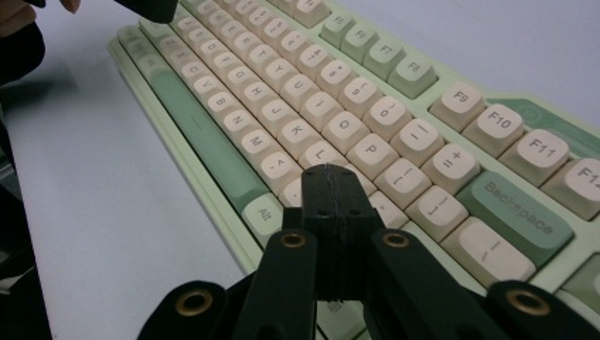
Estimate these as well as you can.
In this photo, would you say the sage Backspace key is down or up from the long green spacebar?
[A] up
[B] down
B
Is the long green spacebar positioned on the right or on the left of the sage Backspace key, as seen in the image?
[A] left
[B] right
A
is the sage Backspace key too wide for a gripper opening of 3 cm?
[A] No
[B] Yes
A
